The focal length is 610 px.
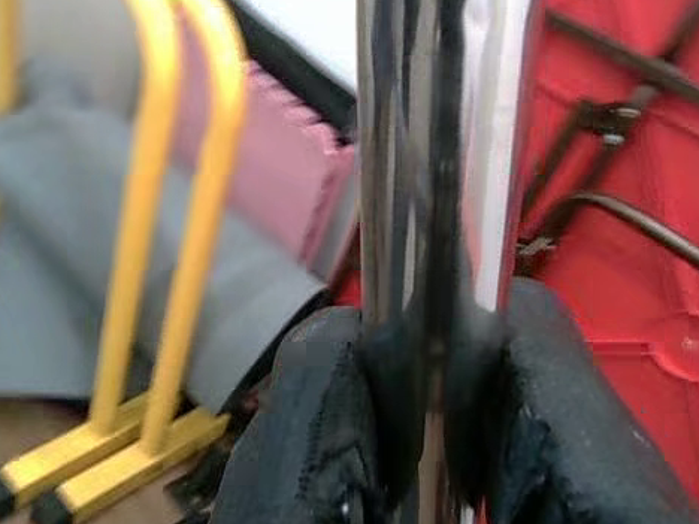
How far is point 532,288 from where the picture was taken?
0.09 m

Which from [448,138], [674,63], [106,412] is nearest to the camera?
[448,138]

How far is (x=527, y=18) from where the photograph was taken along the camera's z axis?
0.206ft

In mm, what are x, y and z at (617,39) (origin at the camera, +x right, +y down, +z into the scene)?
(271, -224, 599)

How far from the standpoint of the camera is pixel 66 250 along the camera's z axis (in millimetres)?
883

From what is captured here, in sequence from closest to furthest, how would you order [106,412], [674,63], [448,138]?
1. [448,138]
2. [674,63]
3. [106,412]

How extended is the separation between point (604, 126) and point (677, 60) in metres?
0.09

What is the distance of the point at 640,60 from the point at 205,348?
2.110 feet

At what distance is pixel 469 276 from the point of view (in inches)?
2.70

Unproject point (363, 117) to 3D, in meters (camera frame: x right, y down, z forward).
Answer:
(0.002, -0.016, 0.068)

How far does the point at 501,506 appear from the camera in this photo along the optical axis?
2.69 inches

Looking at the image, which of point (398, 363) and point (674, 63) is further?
point (674, 63)

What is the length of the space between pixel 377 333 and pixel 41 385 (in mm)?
999

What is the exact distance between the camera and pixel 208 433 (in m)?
1.04

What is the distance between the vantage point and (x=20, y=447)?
3.155ft

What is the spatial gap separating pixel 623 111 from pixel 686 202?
10.7 cm

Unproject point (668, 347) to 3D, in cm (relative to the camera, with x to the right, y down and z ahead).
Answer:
(32.5, 8.6, 61.6)

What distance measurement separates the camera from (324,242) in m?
1.03

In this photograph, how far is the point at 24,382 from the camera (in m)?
0.93

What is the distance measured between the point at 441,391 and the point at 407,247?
1.9cm

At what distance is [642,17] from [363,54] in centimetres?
62.7
